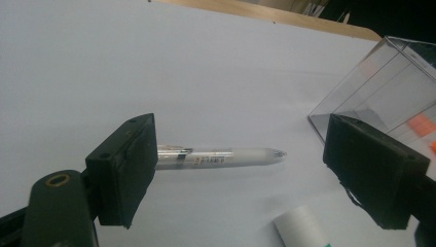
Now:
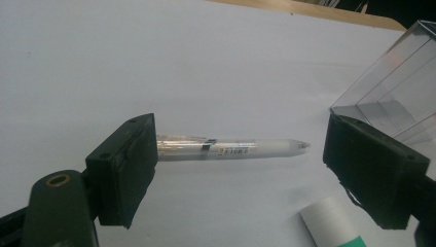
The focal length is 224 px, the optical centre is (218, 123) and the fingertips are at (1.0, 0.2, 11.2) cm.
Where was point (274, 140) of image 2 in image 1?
[251, 149]
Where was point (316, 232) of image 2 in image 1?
[288, 240]
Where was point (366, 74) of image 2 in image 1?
[341, 84]
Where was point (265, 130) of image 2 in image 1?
[243, 138]
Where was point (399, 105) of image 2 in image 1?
[373, 113]
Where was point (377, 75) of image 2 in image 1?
[353, 84]
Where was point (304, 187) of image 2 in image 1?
[280, 196]
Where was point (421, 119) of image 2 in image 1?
[393, 127]
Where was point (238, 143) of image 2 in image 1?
[214, 152]
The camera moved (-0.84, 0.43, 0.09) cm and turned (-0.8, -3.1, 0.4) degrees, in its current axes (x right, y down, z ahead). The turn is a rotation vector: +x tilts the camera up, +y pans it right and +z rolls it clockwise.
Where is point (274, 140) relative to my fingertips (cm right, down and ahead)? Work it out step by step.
Same point in image 1: (251, 149)
Lens distortion: small
Corrected for the turn = (251, 149) rotated by (0.8, 3.1, -0.4) degrees = (264, 146)
Parallax in x = 264 - 274 = -10 px
Pixels from centre = 264 - 218 = 46 px
Depth = (focal length * move right - pixels from centre * move ahead) / parallax = (224 * (-0.84) - 46 * 0.09) / (-10) = (-188.16 - 4.14) / (-10) = -192.3 / (-10) = 19.2 cm
Right of the camera = (x - centre x) * depth / focal length = (274 - 218) * 19.2 / 224 = 4.8 cm
Down from the camera = (y - centre y) * depth / focal length = (140 - 123) * 19.2 / 224 = 1.5 cm
From the fingertips = (right, down, depth) - fingertips = (4.8, 1.5, 19.2) - (1.0, 0.2, 11.2) = (3.8, 1.3, 8.0) cm
Is that point where the fingertips would close? no
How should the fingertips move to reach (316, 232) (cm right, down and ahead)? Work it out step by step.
Same point in image 1: (288, 240)
Lens distortion: small
Corrected for the turn = (288, 240) rotated by (0.8, 3.1, -0.4) degrees = (302, 238)
Parallax in x = 302 - 316 = -14 px
Pixels from centre = 302 - 218 = 84 px
Depth = (focal length * move right - pixels from centre * move ahead) / parallax = (224 * (-0.84) - 84 * 0.09) / (-14) = (-188.16 - 7.56) / (-14) = -195.72 / (-14) = 14.0 cm
Right of the camera = (x - centre x) * depth / focal length = (316 - 218) * 14.0 / 224 = 6.1 cm
Down from the camera = (y - centre y) * depth / focal length = (232 - 123) * 14.0 / 224 = 6.8 cm
From the fingertips = (right, down, depth) - fingertips = (6.1, 6.8, 14.0) - (1.0, 0.2, 11.2) = (5.1, 6.6, 2.8) cm
Is that point where the fingertips would close? no
